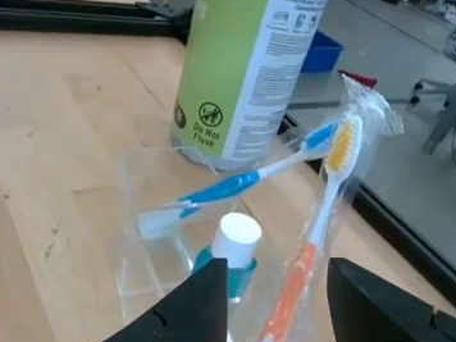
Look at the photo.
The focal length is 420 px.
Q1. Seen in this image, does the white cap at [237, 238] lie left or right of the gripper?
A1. left

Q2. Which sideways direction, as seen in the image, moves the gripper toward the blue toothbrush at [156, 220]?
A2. left

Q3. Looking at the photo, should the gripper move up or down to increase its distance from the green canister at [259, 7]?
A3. down

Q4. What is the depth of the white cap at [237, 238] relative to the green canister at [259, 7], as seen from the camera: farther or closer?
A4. closer

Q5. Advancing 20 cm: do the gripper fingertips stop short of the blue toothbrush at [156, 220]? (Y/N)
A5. N.

